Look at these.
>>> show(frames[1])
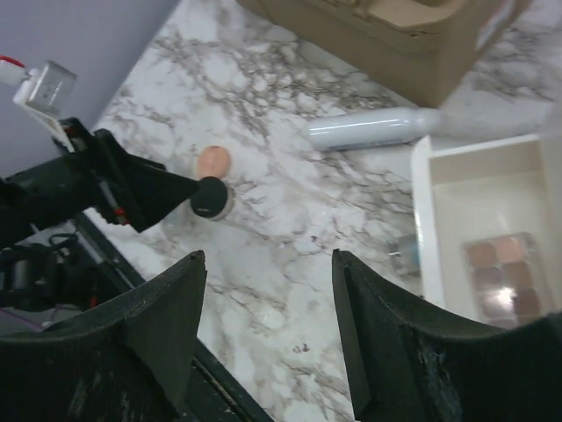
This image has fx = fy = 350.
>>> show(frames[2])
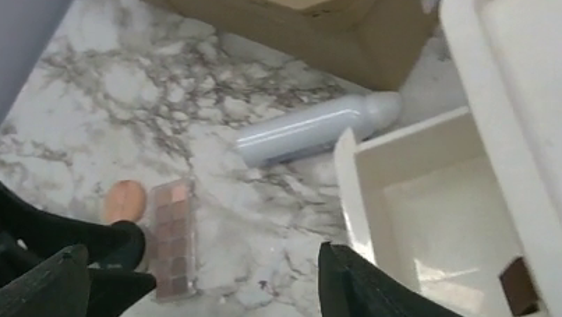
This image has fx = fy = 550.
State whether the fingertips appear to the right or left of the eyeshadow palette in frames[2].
right
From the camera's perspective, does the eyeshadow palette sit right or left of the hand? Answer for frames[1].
right
